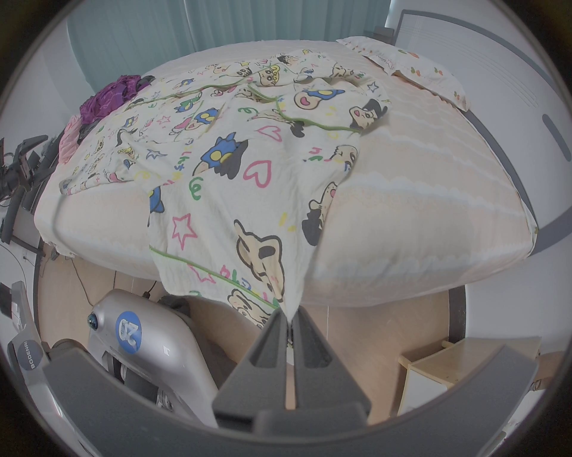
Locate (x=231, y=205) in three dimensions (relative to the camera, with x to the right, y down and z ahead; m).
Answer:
(-0.035, -0.016, 0.096)

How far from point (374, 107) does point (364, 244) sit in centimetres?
16.0

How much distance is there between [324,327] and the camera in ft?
1.400

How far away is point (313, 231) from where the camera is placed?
3.73 inches

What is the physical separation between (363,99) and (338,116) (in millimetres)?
51

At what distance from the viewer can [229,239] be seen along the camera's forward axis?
3.78 inches

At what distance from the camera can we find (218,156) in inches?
4.46

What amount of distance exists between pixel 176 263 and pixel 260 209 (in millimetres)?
76

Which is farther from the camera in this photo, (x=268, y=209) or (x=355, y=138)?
(x=355, y=138)

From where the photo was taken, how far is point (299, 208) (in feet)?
0.312

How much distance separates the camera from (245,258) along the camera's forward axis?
0.093 meters

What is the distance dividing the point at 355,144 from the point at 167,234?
7.25 inches

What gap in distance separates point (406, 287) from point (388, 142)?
0.513 feet

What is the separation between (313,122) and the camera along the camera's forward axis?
0.439ft

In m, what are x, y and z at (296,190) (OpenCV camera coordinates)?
(0.007, -0.025, 0.098)

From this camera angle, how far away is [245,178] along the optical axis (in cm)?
9.7

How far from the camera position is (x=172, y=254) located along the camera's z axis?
99 mm

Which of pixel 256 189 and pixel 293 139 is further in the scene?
pixel 293 139

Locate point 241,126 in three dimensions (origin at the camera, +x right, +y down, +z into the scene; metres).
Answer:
(-0.040, -0.094, 0.123)

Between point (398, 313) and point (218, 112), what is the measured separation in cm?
71.3

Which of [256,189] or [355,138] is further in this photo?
[355,138]
